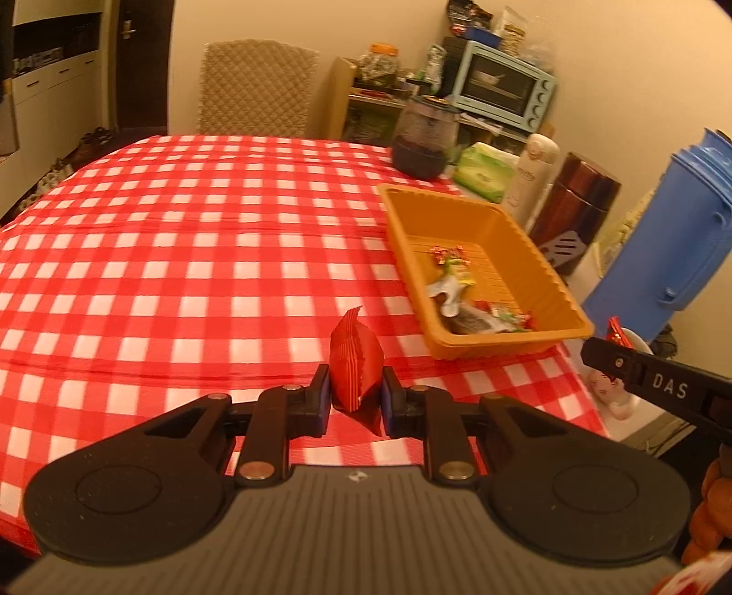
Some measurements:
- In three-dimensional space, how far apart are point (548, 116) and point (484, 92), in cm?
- 33.7 cm
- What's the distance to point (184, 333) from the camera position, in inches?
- 11.5 in
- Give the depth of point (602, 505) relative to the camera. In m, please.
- 0.040 m
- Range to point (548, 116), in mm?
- 1188 mm
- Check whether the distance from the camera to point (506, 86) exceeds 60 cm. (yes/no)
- yes
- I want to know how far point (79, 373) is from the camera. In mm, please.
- 227 mm
